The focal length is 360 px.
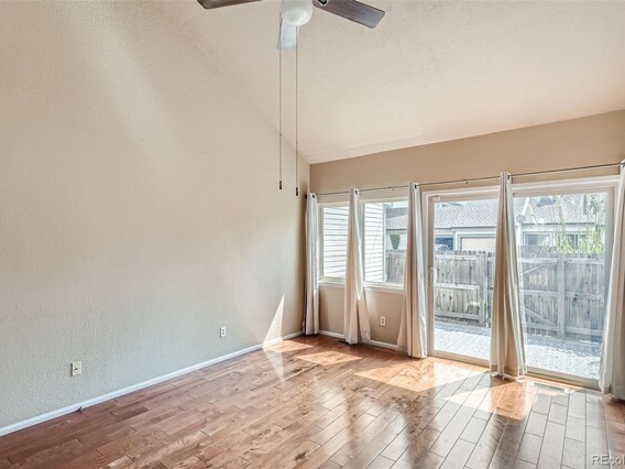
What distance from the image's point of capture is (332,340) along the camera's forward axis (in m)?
5.09

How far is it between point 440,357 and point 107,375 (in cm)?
359

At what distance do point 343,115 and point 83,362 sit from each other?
12.2 feet

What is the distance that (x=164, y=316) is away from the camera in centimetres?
368

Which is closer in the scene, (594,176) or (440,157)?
(594,176)

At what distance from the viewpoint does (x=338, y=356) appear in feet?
14.5

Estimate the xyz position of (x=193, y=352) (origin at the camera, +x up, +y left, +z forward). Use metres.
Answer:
(-1.30, 1.31, 3.94)

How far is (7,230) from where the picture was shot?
268cm

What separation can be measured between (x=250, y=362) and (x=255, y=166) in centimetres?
242

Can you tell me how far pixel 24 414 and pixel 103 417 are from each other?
1.84 ft

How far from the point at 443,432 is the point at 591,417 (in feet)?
4.18

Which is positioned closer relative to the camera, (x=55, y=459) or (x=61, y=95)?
(x=55, y=459)

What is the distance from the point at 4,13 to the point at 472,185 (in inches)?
177

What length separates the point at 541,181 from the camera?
12.0 ft

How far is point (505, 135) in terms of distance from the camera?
3.87 m

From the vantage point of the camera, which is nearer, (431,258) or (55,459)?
(55,459)

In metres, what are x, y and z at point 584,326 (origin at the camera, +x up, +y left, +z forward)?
(-0.90, -2.67, 3.54)

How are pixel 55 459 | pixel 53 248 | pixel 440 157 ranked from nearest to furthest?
pixel 55 459
pixel 53 248
pixel 440 157

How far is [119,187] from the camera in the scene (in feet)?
10.9

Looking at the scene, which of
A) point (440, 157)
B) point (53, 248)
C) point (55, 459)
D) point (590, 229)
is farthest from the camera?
point (440, 157)

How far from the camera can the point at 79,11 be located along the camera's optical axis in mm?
3050

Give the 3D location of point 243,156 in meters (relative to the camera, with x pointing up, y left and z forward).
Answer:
(0.97, 0.86, 4.49)

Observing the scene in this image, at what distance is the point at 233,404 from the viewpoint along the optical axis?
3.14 m
